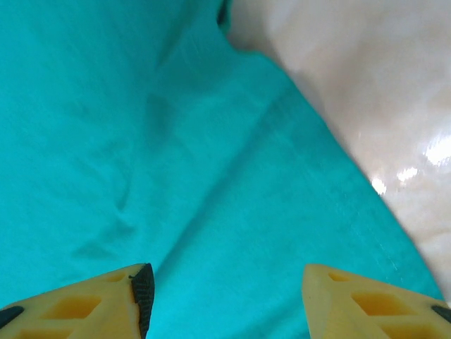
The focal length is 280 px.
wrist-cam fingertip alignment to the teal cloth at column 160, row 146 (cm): left: 3.5, then up: 2.0
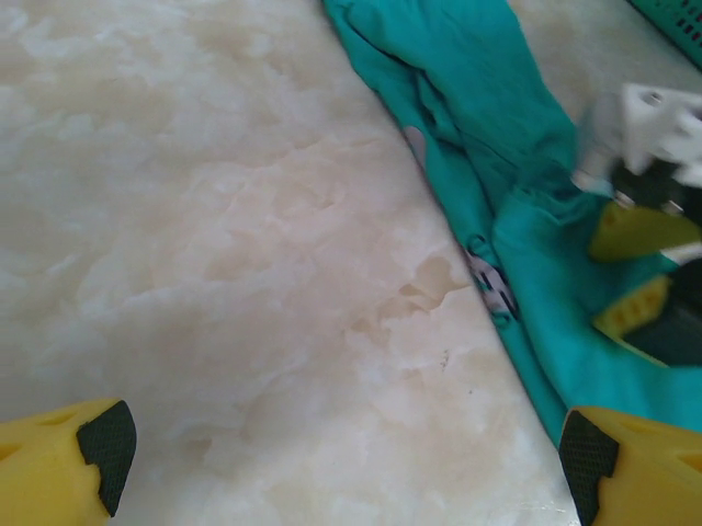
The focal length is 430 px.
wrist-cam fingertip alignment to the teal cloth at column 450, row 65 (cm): right: 7.6, then up: 6.7
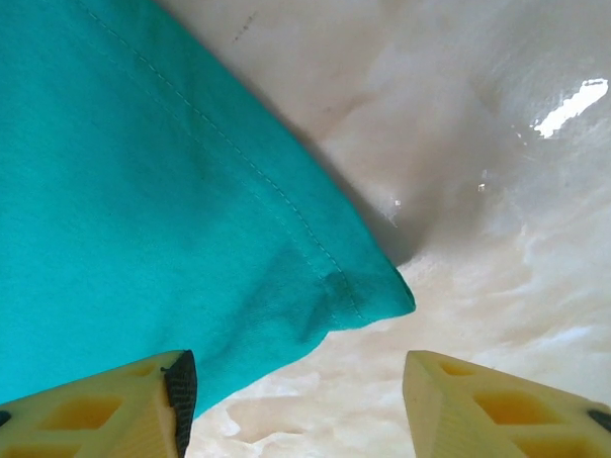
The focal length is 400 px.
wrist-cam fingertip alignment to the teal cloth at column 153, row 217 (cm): left: 4.3, then up: 2.2
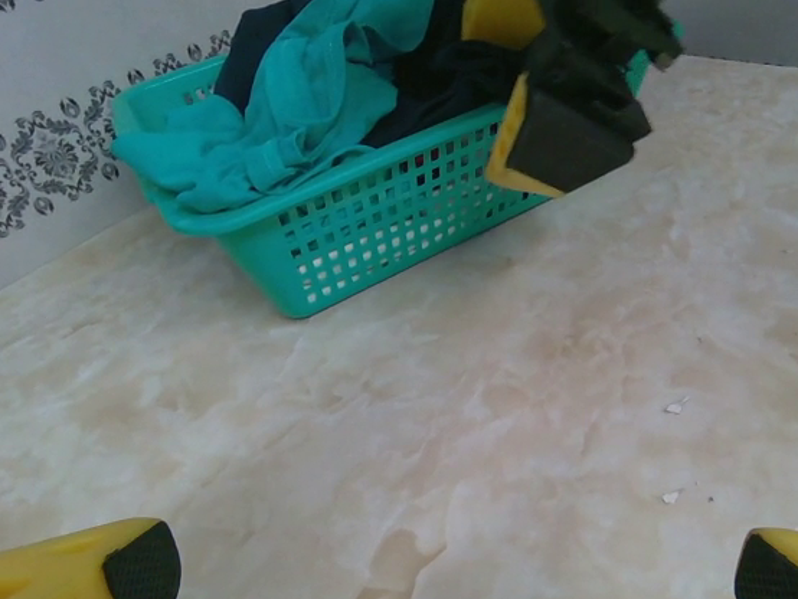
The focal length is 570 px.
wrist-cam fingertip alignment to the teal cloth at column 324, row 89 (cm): left: 7.1, then up: 6.3
